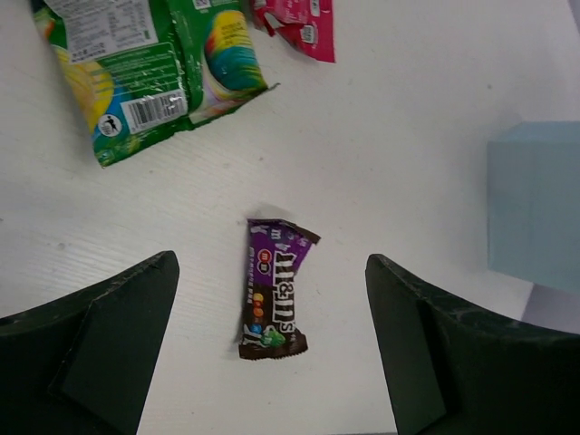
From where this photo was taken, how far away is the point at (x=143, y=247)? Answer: It's roughly 0.25 metres from the lens.
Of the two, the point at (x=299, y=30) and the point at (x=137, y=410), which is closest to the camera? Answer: It looks like the point at (x=137, y=410) is nearer.
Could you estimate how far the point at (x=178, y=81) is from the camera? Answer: Around 0.20 metres.
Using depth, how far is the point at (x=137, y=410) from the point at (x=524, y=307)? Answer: It comes to 0.77 metres.
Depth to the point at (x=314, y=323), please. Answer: 0.36 metres from the camera.
